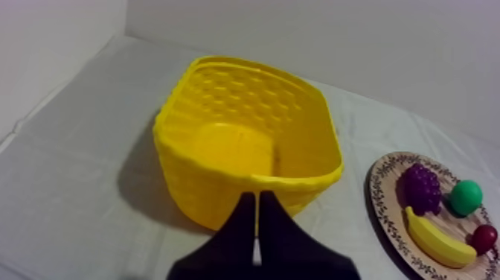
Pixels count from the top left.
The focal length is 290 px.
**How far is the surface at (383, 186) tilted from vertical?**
~85°

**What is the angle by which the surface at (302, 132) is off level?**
~77°

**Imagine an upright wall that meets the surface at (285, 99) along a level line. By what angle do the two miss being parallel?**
~8°

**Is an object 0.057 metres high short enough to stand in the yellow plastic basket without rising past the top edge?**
yep

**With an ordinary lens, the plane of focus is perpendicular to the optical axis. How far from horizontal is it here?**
~52°

